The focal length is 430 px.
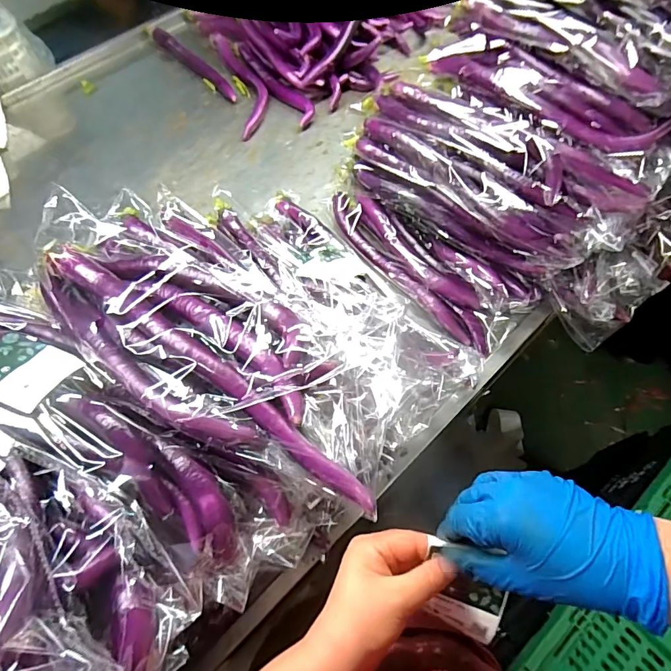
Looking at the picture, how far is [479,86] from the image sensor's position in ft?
2.02

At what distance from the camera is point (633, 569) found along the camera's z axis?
0.22 m

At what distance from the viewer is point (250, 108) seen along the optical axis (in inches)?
33.12

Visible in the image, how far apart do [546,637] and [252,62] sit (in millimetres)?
1123

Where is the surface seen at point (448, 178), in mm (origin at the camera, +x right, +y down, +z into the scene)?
(149, -207, 562)

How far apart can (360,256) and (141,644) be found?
52.9 centimetres

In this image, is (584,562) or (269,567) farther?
(269,567)

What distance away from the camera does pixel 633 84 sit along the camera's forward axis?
0.49m

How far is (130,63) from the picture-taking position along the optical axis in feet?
3.05

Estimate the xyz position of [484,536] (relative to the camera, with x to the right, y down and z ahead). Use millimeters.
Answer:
(91, 122, 260)

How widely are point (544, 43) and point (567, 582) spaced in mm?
637

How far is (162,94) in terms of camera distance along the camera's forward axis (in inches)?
34.61

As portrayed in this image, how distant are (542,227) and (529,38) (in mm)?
278

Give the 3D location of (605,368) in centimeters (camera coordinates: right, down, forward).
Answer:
(86.5, 10.5, 137.0)

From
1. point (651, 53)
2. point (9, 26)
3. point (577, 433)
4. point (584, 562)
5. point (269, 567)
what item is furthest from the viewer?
point (577, 433)

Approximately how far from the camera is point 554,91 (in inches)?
22.12

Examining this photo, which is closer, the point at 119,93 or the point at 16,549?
the point at 16,549

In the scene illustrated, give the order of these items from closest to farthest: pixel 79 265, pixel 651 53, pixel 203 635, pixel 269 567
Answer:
pixel 269 567 → pixel 79 265 → pixel 203 635 → pixel 651 53

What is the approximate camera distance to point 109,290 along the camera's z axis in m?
0.38

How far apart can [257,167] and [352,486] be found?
0.63m

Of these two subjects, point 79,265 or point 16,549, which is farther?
point 79,265

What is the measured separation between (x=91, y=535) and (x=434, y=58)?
0.74 metres

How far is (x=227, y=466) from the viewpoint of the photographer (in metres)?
0.34
